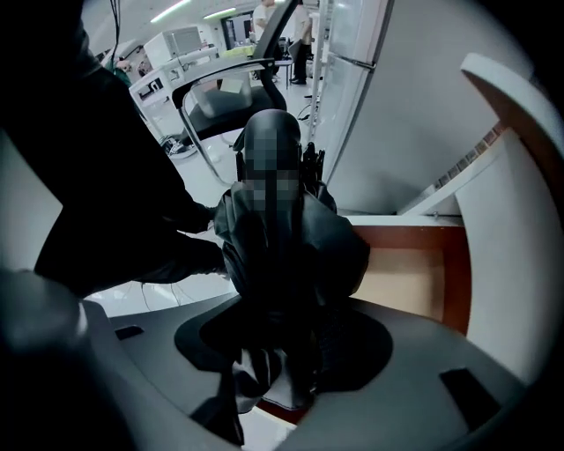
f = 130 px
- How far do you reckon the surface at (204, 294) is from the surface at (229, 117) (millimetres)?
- 1023 mm.
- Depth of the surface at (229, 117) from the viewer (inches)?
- 17 in.
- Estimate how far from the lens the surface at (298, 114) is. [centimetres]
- 103 cm.
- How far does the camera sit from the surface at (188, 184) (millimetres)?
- 860 mm.
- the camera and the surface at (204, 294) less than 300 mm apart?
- No.
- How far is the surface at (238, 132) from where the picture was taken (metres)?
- 0.93 m.
